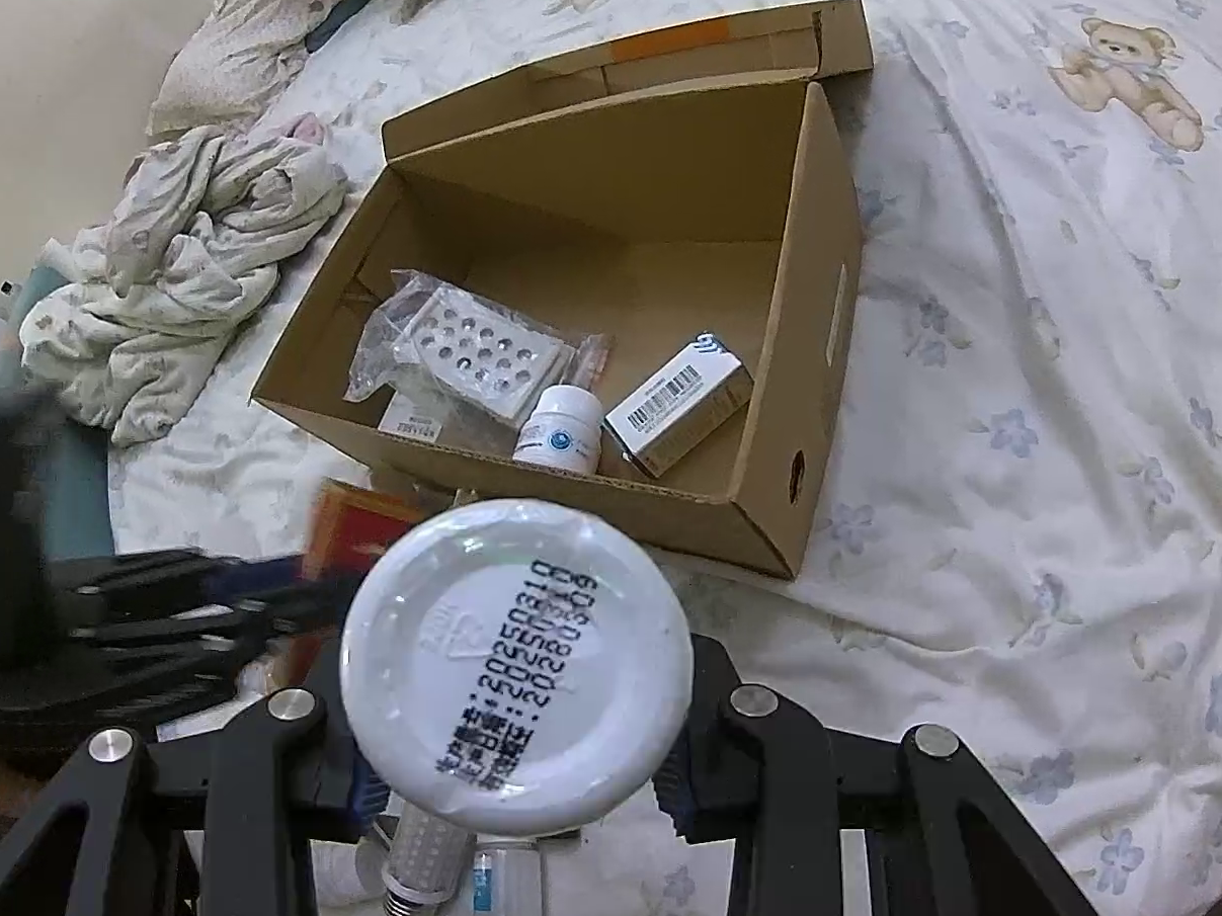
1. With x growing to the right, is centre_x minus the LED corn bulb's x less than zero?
no
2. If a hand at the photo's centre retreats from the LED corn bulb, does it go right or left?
right
